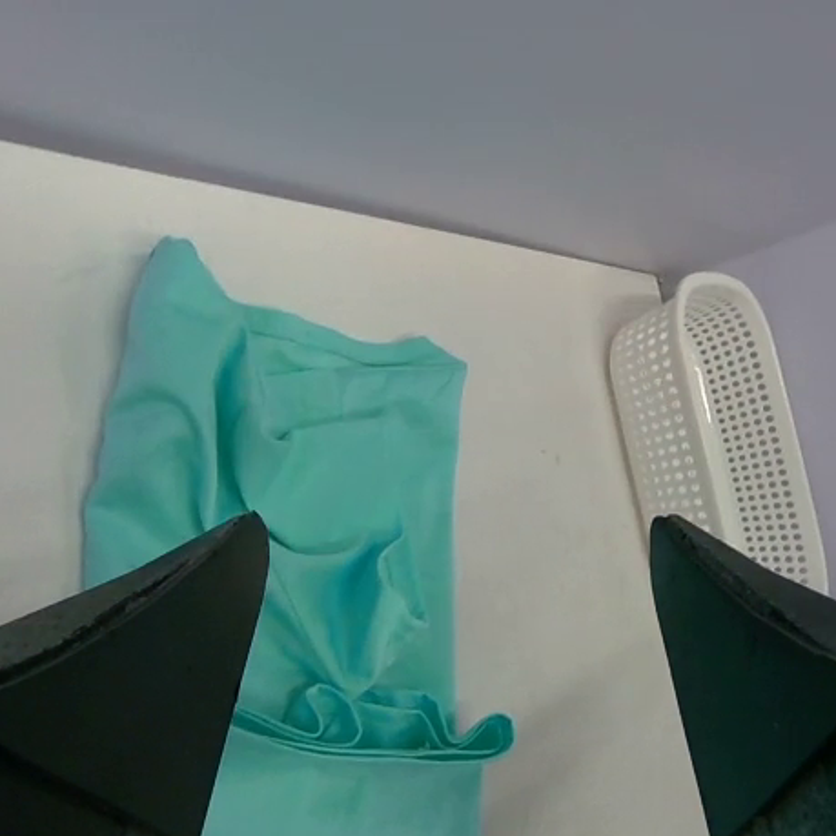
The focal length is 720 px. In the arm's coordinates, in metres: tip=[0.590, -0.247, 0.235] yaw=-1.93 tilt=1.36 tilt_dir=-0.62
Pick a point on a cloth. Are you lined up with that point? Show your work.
Cloth: at (243, 408)
Where the gripper would land if lowered straight down: (64, 606)
Offset right in the picture ≈ 0.044 m
Offset up in the picture ≈ 0.089 m
Picture right, in the arm's axes = (cos(yaw), sin(yaw)) = (cos(-1.93), sin(-1.93)) = (-0.352, -0.936)
Picture up, in the arm's axes = (-sin(yaw), cos(yaw)) = (0.936, -0.352)
Move = offset right × picture right + offset up × picture up = 0.044 × (-0.352, -0.936) + 0.089 × (0.936, -0.352) = (0.068, -0.073) m
Target = tip + move = (0.590, -0.247) + (0.068, -0.073) = (0.658, -0.320) m
Length of the move = √(0.068² + (-0.073)²) = 0.100 m
Lined up (within 0.02 m)? 0.100 ≥ 0.02, so no
